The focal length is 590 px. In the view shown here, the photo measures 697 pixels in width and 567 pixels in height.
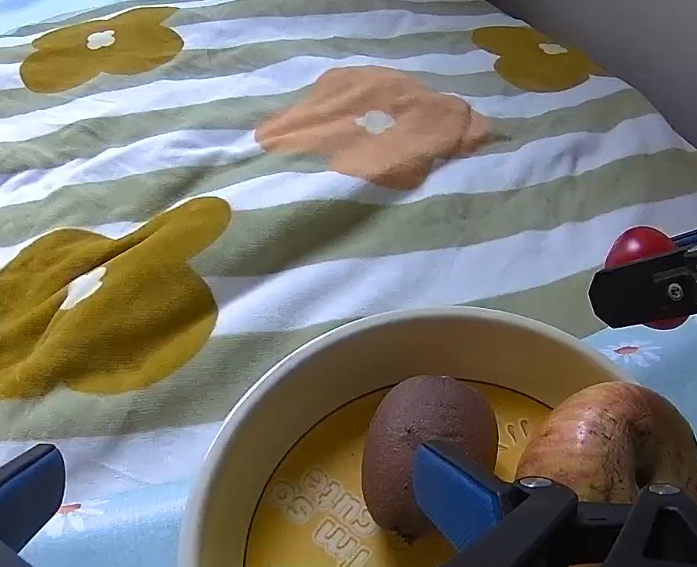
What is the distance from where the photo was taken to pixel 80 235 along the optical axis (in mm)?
570

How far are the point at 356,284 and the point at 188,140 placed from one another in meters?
0.30

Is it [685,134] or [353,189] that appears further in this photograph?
[685,134]

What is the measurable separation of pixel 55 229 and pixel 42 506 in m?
0.54

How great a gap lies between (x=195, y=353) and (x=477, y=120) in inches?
19.38

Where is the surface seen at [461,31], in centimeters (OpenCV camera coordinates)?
(21.3, -44.0, 96.3)

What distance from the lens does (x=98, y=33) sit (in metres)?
0.85

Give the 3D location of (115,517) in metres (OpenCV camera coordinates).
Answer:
(-0.090, 0.094, 0.208)

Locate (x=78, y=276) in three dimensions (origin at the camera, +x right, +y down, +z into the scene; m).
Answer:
(-0.258, -0.008, 0.524)

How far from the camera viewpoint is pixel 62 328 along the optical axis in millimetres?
463

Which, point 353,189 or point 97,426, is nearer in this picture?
point 97,426

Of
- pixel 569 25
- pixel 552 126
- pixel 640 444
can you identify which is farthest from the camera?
pixel 569 25

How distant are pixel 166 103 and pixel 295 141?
0.645ft

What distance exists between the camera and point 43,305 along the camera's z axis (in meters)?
0.50

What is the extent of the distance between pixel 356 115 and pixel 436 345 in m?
0.55

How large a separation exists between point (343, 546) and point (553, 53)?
3.035 feet

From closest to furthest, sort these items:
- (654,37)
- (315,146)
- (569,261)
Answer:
(569,261), (315,146), (654,37)

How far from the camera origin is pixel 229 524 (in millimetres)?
192

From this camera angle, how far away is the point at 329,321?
0.52m

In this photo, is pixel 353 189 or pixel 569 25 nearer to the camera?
pixel 353 189

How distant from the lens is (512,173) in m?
0.68

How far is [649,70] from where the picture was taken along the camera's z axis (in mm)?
953

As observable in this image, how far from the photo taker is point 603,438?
0.17 m
